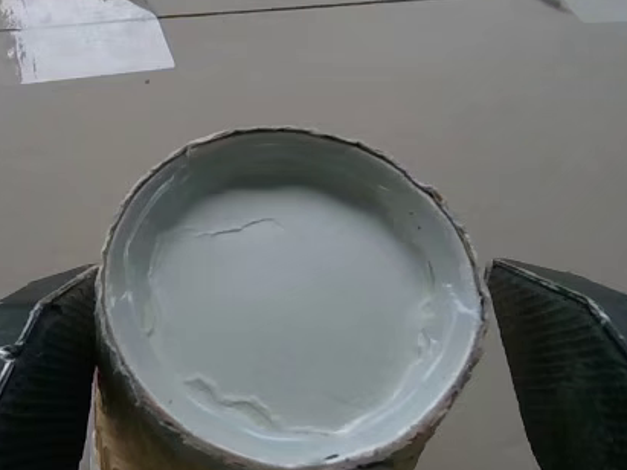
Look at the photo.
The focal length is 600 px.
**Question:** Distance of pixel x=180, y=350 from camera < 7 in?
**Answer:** yes

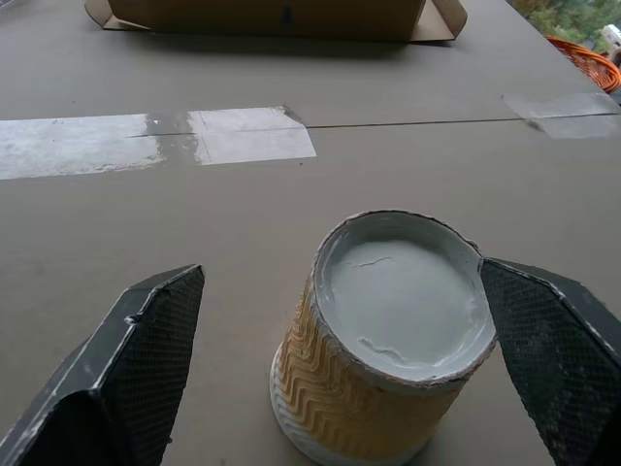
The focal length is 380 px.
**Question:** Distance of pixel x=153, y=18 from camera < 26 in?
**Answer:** yes

